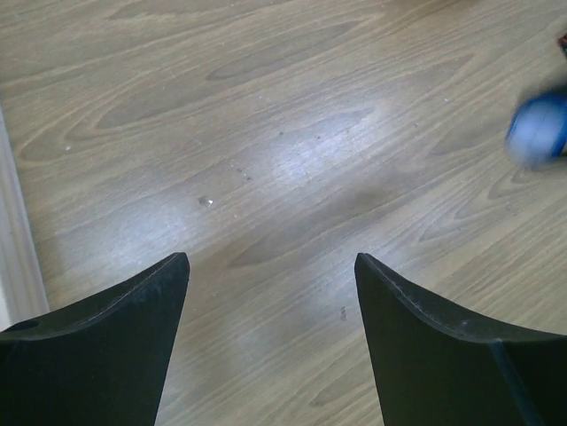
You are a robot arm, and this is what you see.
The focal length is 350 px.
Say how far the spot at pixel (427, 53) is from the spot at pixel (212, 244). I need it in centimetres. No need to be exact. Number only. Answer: 28
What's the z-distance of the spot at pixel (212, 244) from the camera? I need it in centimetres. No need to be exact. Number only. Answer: 28
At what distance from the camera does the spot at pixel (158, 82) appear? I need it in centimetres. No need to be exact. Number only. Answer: 28
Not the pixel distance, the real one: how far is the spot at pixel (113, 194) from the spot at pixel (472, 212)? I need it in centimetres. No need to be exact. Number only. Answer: 33
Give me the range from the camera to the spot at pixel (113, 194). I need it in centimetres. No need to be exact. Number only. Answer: 27
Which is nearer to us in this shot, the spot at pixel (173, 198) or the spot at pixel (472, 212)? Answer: spot at pixel (173, 198)
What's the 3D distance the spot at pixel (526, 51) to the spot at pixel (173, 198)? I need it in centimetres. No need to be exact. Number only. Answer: 40
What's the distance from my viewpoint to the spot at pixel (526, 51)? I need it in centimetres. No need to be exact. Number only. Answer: 37
